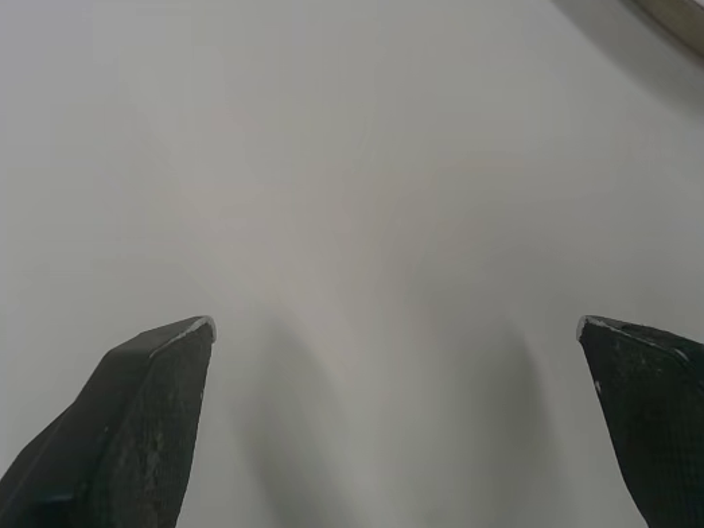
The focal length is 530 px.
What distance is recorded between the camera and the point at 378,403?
12.3 centimetres

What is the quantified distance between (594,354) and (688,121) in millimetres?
79

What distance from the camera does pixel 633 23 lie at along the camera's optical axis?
0.142 m

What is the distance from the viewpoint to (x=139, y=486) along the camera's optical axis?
65 mm

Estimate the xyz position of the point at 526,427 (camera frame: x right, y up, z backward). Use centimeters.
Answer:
(3.9, -3.7, -11.7)

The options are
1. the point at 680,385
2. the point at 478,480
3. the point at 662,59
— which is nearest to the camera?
the point at 680,385

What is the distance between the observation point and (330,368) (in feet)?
0.415

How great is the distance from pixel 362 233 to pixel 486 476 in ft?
0.209

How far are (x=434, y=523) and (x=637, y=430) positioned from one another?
0.178 ft

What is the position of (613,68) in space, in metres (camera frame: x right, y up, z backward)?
(0.069, 0.052, -0.140)

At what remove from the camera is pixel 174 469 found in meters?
0.077

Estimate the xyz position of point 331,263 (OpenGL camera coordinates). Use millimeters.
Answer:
(-5, 0, -133)

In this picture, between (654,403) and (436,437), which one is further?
(436,437)

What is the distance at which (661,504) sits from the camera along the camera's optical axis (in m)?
0.074

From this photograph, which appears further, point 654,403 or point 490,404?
point 490,404

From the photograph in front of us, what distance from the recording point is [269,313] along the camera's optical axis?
13.2cm

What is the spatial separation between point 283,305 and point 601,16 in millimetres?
115

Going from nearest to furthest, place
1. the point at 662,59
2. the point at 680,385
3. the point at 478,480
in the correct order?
the point at 680,385
the point at 478,480
the point at 662,59

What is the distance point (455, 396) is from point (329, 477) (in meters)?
0.035

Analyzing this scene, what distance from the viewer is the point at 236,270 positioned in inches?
5.33

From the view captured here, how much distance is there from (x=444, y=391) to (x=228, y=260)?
0.206ft

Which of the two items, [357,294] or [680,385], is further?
[357,294]

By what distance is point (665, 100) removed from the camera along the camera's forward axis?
5.38 inches
